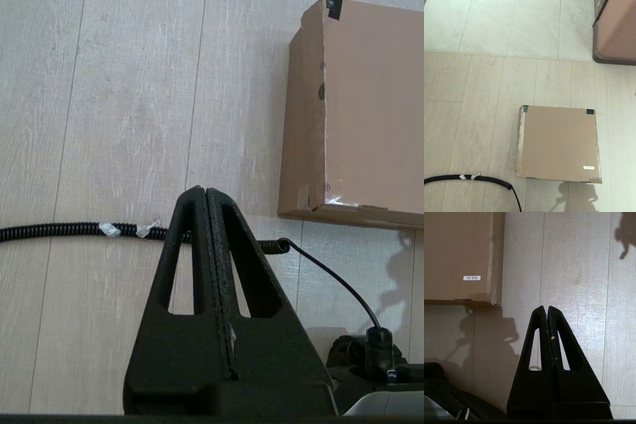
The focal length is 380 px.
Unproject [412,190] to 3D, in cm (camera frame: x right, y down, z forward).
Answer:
(26.2, -2.9, 53.5)

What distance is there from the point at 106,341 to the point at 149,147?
317 millimetres

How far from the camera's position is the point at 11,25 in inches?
22.87

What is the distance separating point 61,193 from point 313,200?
1.233ft

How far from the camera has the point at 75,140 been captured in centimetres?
59.5

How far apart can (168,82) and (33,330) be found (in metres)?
0.451

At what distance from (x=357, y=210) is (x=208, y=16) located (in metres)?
0.412

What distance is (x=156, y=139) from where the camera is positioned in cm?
62.6

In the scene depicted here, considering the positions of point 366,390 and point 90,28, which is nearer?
point 366,390

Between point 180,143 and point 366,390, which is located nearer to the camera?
point 366,390

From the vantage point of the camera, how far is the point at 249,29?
67.9cm

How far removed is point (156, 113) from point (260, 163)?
0.193 metres

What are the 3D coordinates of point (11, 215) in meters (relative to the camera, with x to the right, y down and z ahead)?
(-0.310, 0.006, 0.560)

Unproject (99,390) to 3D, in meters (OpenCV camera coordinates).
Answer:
(-0.173, 0.275, 0.567)

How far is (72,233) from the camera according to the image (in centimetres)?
56.7

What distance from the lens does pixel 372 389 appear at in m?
0.393

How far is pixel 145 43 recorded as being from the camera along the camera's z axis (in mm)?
632

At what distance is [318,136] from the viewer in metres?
0.541

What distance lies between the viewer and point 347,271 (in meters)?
0.670

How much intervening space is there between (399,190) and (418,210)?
0.035 m
